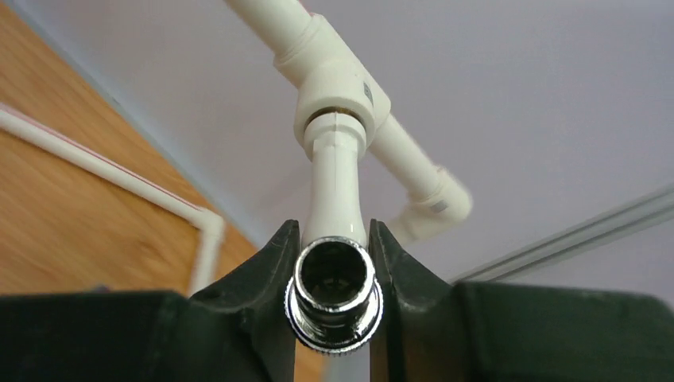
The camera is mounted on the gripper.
(1) lateral offset of the pipe at (26, 129) from the gripper fingers? Tell me briefly.
Solution: Estimate: 35.7 cm to the left.
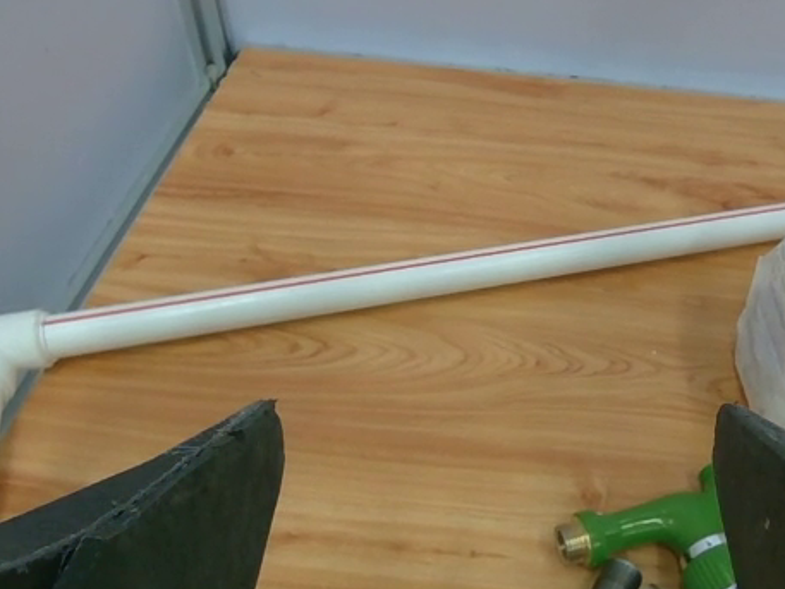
(2) lateral offset of the pipe at (23, 340) from the gripper fingers? Tell me briefly.
Solution: Estimate: 26.6 cm to the left.
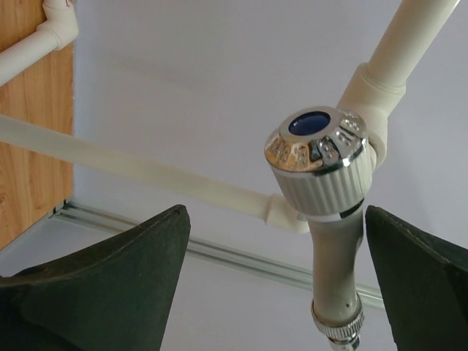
(3) lateral offset of the pipe at (6, 129) from the gripper fingers? Tell me briefly.
Solution: Estimate: 25.0 cm to the left.
